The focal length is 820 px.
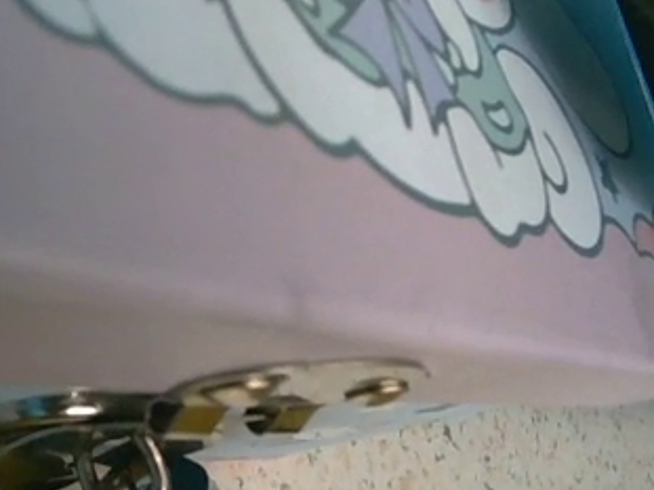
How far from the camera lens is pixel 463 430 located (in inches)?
8.52

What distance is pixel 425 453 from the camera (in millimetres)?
197

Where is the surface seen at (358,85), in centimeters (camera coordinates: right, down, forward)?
(0.2, -1.0, 5.4)

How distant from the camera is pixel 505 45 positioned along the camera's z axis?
0.256 feet

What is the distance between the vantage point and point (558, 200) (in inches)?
2.93

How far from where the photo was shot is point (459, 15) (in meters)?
0.07

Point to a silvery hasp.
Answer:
[257, 392]

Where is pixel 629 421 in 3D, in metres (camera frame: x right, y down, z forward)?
(0.112, 0.067, 0.327)

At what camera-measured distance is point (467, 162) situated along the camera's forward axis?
0.06 metres

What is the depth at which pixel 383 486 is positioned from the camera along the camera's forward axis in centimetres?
17.8

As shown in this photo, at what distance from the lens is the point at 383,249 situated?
0.05 meters
